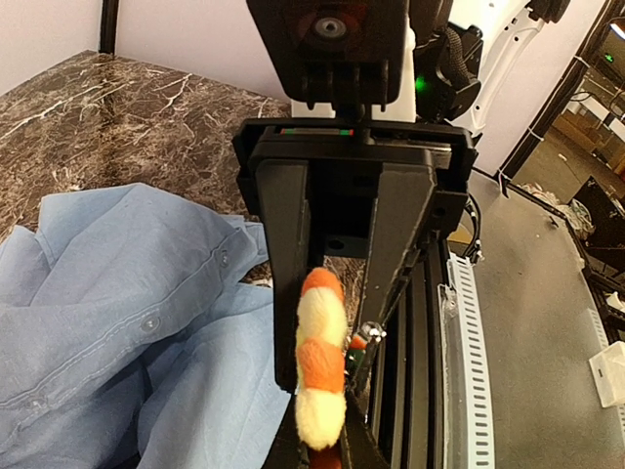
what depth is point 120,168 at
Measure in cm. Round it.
Maybe 38 cm.
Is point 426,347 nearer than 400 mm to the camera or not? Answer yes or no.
Yes.
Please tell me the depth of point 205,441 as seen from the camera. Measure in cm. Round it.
Roughly 18 cm from the viewpoint.
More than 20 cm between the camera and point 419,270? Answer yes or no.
Yes.
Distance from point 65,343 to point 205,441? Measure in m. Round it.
approx 0.11 m
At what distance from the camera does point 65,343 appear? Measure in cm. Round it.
12 cm, roughly.
